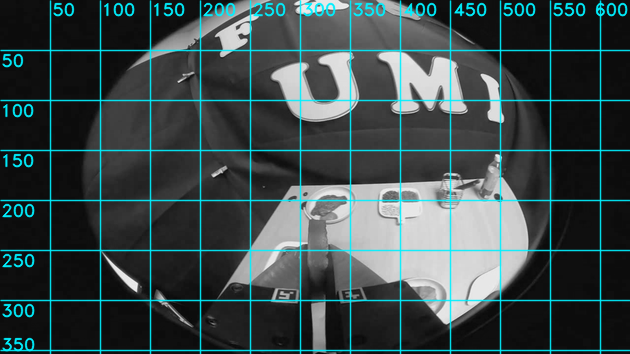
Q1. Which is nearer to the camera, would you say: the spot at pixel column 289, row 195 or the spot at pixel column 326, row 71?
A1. spot at pixel column 326, row 71

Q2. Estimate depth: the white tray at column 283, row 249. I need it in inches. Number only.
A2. 12.5

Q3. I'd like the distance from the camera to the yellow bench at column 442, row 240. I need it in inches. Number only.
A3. 13.5

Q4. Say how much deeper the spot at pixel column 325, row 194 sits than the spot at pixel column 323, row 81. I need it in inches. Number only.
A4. 7.6

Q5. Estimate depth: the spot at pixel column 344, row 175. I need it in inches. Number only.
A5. 28.7

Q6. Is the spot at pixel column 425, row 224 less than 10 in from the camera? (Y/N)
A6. N

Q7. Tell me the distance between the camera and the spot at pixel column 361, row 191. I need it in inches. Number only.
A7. 25.1

